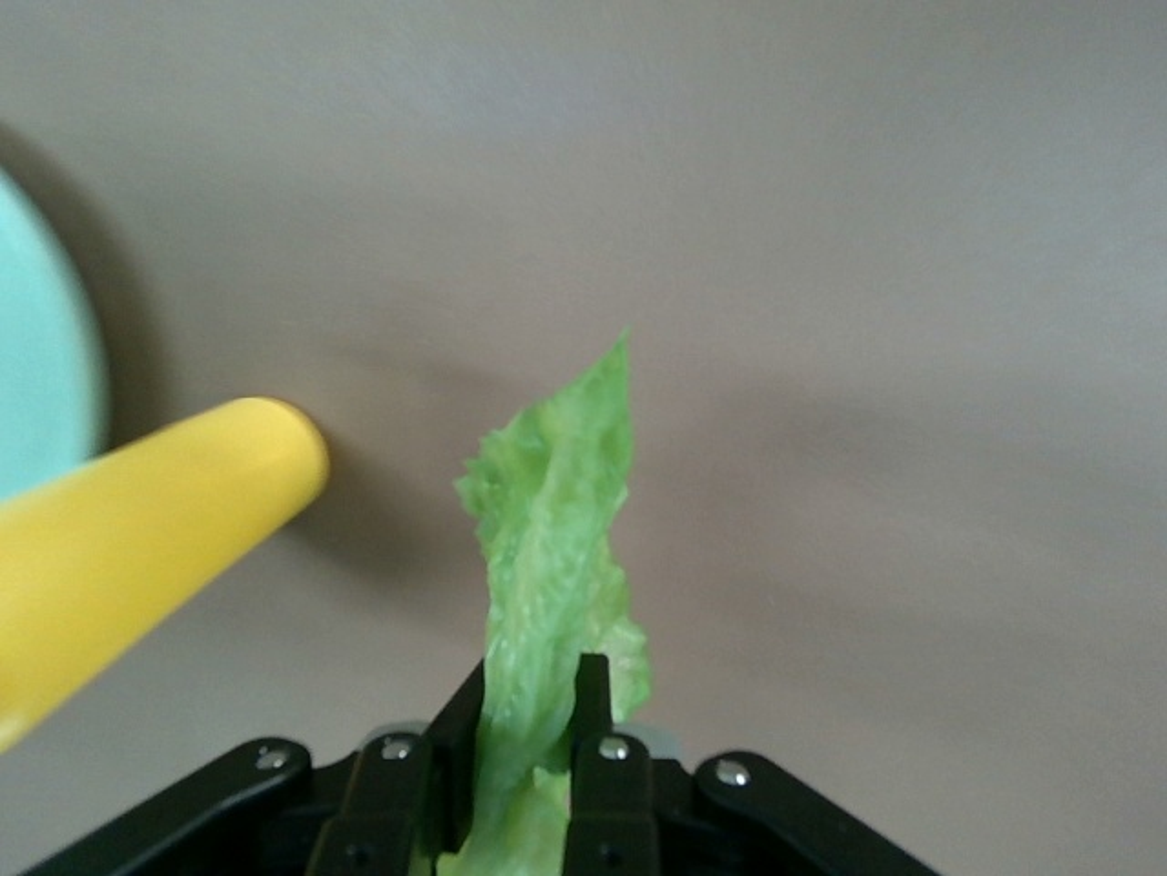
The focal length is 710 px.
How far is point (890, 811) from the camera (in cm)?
27.7
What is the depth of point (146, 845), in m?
0.09
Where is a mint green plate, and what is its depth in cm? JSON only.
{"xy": [50, 351], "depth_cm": 25.9}
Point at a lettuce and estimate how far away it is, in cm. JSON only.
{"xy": [544, 491], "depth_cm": 14.2}
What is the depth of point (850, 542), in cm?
24.6
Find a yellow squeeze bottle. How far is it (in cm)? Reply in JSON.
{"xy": [115, 542], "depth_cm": 17.2}
